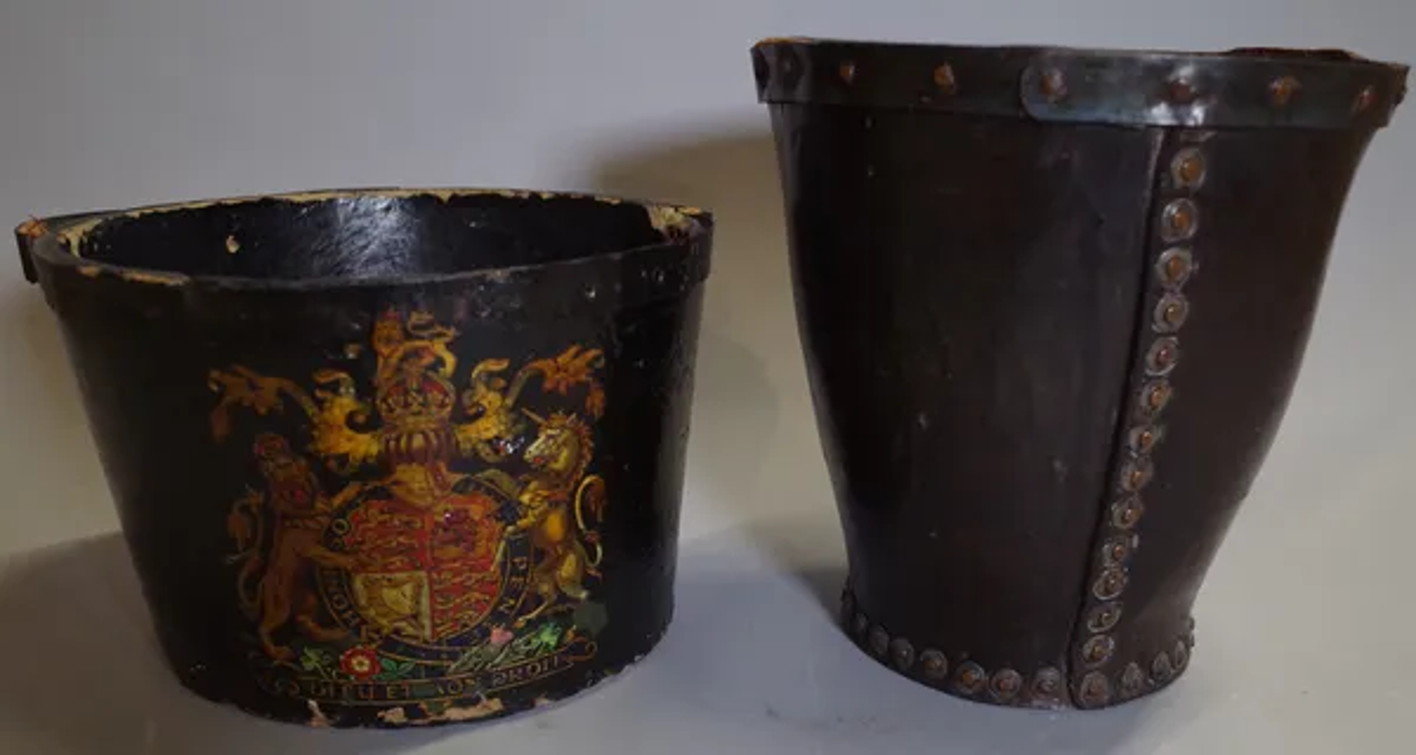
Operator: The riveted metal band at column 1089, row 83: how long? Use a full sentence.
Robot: The span of the riveted metal band at column 1089, row 83 along its longest direction is 24.4 centimetres.
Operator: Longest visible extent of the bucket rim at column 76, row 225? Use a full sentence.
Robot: The actual length of the bucket rim at column 76, row 225 is close to 30.4 centimetres.
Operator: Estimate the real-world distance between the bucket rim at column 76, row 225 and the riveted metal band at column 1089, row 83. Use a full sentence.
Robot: Between the bucket rim at column 76, row 225 and the riveted metal band at column 1089, row 83, the distance is 45.7 centimetres.
